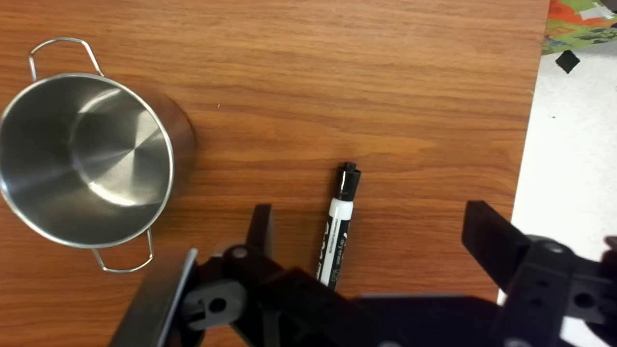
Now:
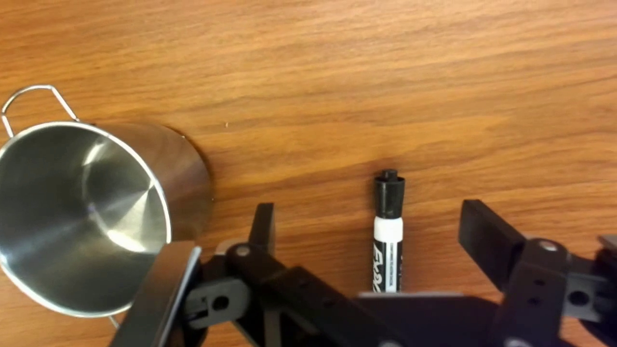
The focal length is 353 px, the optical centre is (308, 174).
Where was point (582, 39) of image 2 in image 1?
[493, 98]
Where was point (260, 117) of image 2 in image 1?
[249, 105]
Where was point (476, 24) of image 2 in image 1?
[426, 70]
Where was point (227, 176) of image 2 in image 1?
[209, 149]
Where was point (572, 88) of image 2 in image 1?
[482, 132]
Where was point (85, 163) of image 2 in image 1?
[78, 112]
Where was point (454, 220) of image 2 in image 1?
[385, 215]
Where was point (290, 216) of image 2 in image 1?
[258, 192]
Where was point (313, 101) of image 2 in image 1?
[295, 102]
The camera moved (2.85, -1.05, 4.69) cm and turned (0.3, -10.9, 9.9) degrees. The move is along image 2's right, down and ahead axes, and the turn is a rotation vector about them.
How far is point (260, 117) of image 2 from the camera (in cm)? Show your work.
Match in image 1: (249, 105)
Lens distortion: small
With the camera's turn undone = (249, 105) rotated by (-0.3, 10.9, -9.9) degrees = (306, 113)
Shift in x = 306 - 260 = 46 px
Pixels from centre = 306 - 308 = -2 px
Depth = (focal length * move right - pixels from centre * move ahead) / shift = (353 * 2.85 - (-2) * 4.69) / 46 = (1006.05 - (-9.38)) / 46 = 1015.43 / 46 = 22.1 cm
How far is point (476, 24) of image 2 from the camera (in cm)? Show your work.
Match in image 1: (426, 70)
Lens distortion: small
With the camera's turn undone = (426, 70) rotated by (-0.3, 10.9, -9.9) degrees = (484, 37)
Shift in y = 37 - 24 = 13 px
Pixels from centre = 37 - 174 = -137 px
Depth = (focal length * move down - pixels from centre * move ahead) / shift = (353 * (-1.05) - (-137) * 4.69) / 13 = (-370.65 - (-642.53)) / 13 = 271.88 / 13 = 20.9 cm
